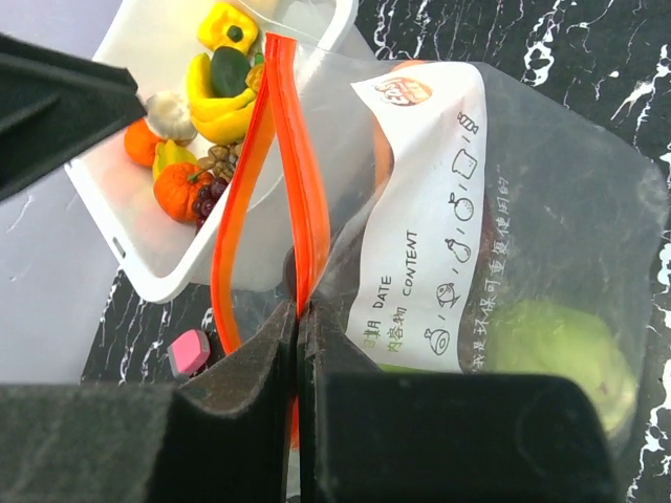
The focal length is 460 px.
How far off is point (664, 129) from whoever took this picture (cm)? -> 33.1cm
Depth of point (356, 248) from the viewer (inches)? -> 6.0in
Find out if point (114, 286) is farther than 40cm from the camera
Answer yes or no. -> Yes
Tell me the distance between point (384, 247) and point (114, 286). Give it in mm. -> 655mm
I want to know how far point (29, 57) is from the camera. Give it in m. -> 0.179m
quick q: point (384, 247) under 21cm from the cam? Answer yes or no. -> Yes
